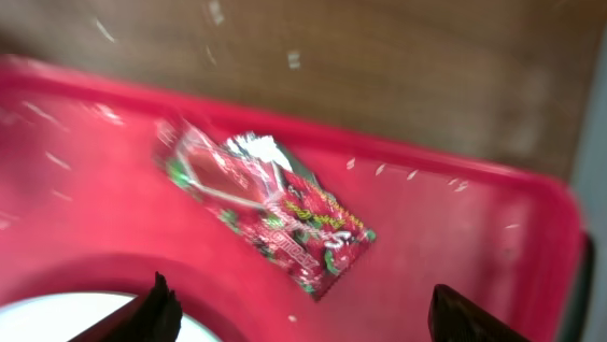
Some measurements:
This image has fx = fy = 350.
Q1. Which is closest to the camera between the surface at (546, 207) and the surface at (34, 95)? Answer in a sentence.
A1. For the surface at (546, 207) versus the surface at (34, 95), closer to the camera is the surface at (34, 95).

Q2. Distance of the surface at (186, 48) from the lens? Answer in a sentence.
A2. Seen from the camera, the surface at (186, 48) lies at a depth of 19.8 cm.

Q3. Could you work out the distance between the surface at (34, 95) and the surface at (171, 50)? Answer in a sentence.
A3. A straight line from the surface at (34, 95) to the surface at (171, 50) would be 7.3 cm long.

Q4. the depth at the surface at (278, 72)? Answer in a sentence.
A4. By my estimate, the surface at (278, 72) is 21.0 cm from the camera.

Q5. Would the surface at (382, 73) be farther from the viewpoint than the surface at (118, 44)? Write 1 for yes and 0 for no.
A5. 1

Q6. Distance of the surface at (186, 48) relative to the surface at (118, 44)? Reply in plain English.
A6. Straight-line distance, the surface at (118, 44) to the surface at (186, 48): 3.6 cm.

